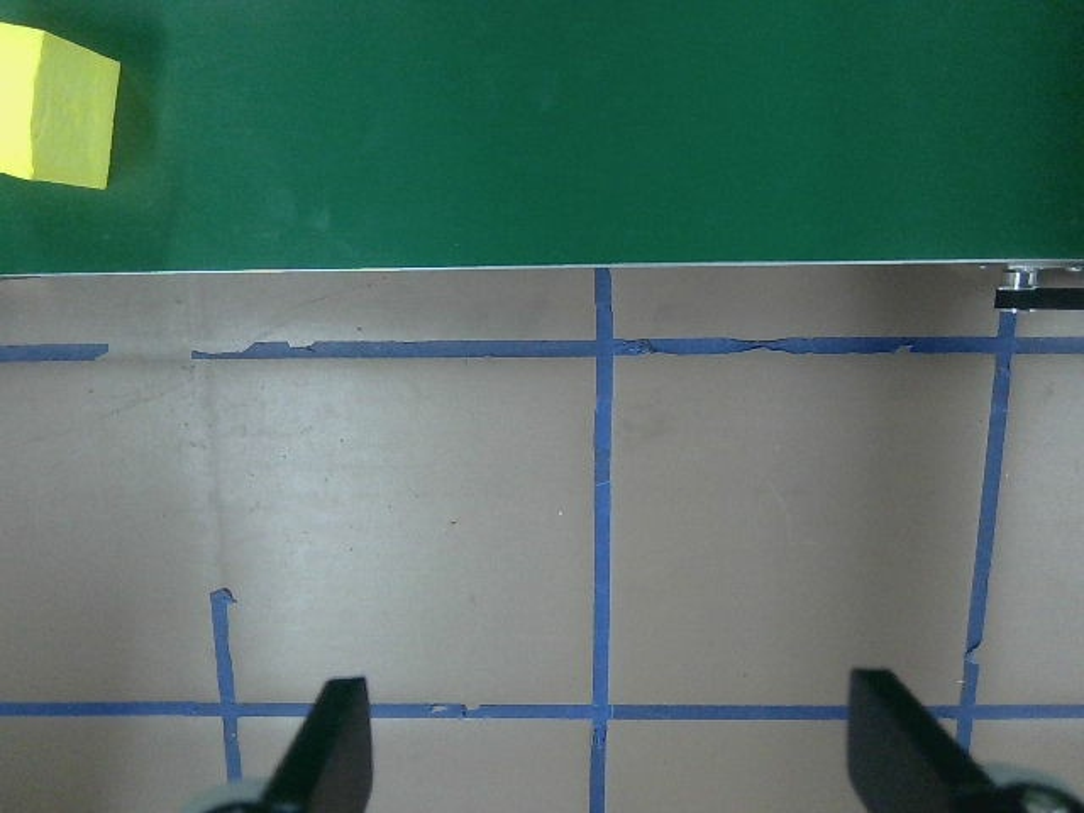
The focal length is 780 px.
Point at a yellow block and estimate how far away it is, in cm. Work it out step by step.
Position in the image: (56, 105)
Edges: (46, 182), (61, 38)
Apparent span = √((61 - 46)² + (182 - 38)²) = 145 px
True span ≈ 6.3 cm
Depth = focal length · true span / apparent span = 780 · 6.3 / 145 = 33.9 cm
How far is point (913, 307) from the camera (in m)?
0.465
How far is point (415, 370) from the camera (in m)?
0.478
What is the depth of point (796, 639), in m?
0.506
